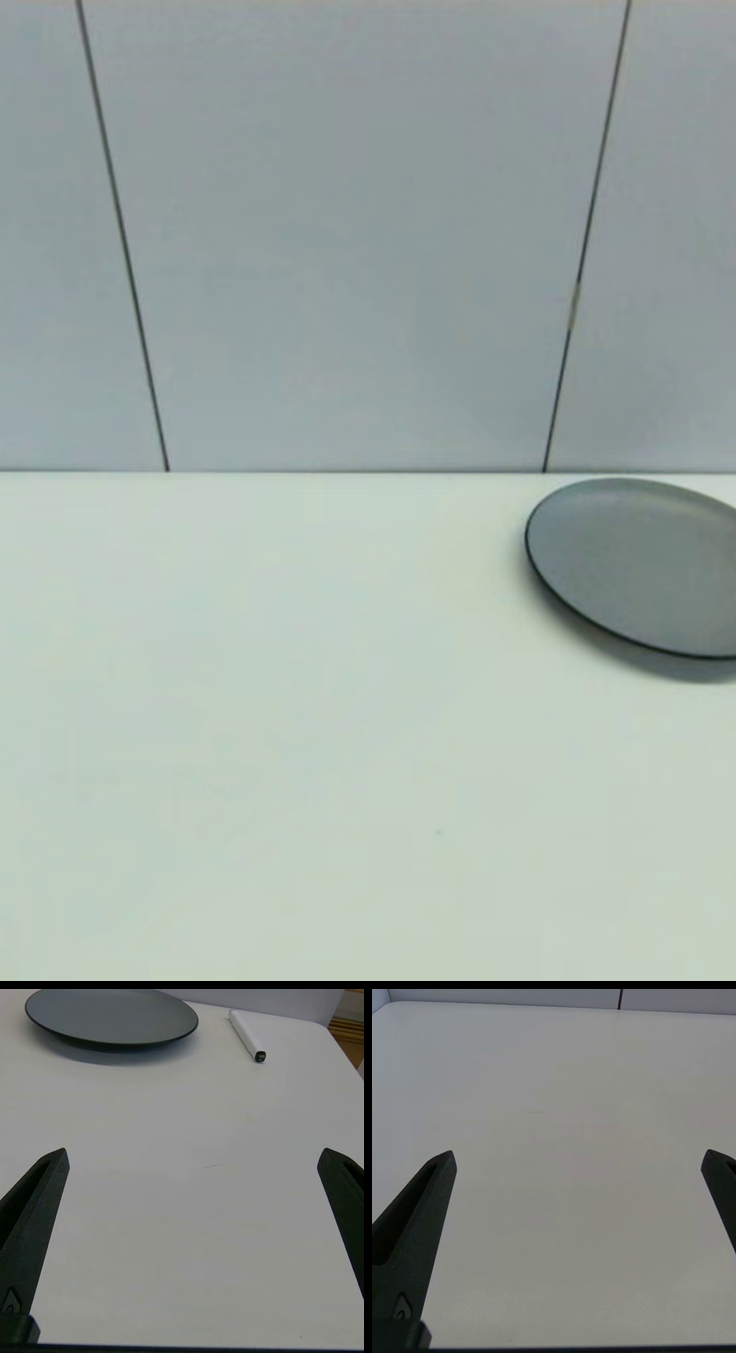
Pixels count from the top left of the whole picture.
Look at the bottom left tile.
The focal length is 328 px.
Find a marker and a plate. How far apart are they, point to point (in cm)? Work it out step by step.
Marker: at (247, 1035), depth ≈ 45.6 cm
Plate: at (110, 1014), depth ≈ 46.3 cm
Gap in the image plane ≈ 19.5 cm
Depth gap = 46.3 − 45.6 = 0.7 cm
Total distance = √(gap in the image plane² + depth gap²) = √(19.5² + 0.7²) = 19.5 cm
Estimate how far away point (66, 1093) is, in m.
0.322
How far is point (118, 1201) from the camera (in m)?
0.226
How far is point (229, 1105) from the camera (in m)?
0.341
